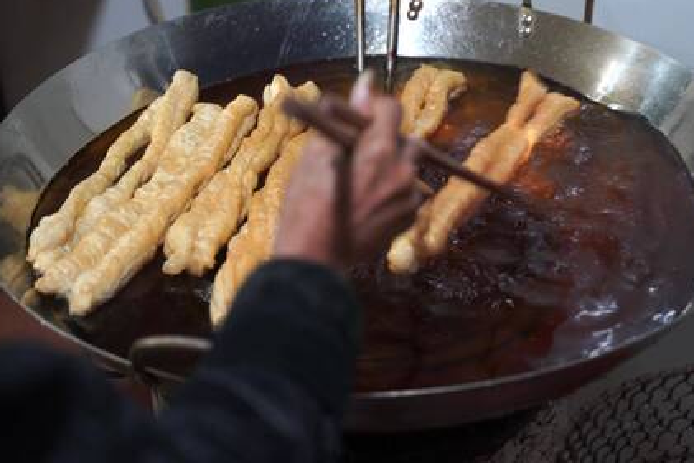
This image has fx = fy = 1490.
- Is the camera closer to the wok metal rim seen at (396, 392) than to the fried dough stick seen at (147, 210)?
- Yes
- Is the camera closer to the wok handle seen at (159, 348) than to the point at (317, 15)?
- Yes
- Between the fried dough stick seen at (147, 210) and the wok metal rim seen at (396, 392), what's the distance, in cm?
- 38.9 centimetres
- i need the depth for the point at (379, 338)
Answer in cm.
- 125.5 centimetres
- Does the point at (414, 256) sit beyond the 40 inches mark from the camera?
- Yes
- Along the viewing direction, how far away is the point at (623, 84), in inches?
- 62.0 inches
